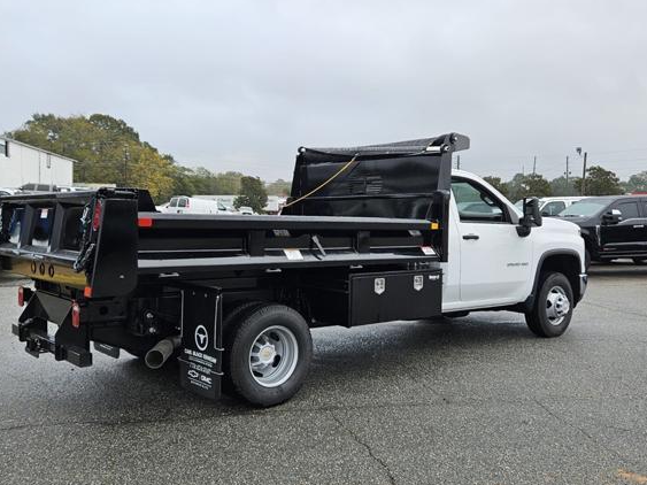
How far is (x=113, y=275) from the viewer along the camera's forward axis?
374cm

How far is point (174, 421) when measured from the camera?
439 cm

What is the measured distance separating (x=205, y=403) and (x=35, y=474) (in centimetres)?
150

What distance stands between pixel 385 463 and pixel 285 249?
1.80m

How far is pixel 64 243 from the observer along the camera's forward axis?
4.32 metres

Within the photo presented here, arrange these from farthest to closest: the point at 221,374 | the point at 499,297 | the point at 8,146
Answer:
the point at 8,146, the point at 499,297, the point at 221,374

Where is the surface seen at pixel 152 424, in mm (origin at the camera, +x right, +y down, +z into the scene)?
(-1232, 1310, 4313)

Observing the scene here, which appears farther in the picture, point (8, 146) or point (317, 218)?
point (8, 146)

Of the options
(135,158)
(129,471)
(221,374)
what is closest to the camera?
(129,471)

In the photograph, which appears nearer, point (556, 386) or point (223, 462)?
point (223, 462)

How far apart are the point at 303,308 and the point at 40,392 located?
2.32 m

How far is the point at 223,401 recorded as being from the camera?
4823 mm

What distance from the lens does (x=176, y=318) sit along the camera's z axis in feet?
15.2

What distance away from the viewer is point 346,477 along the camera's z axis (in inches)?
140

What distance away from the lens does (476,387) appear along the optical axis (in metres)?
5.41

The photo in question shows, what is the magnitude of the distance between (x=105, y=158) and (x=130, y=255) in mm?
72112

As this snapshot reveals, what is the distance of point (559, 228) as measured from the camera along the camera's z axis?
7.56 m

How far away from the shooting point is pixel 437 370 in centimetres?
597

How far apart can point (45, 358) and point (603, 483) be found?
16.6 feet

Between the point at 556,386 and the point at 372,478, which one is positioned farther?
the point at 556,386

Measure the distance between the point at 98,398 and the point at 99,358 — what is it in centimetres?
127

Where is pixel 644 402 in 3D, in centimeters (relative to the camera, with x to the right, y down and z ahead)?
(265, 133, 508)

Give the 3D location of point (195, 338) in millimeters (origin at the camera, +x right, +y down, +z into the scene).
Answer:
(-930, 700, 4390)
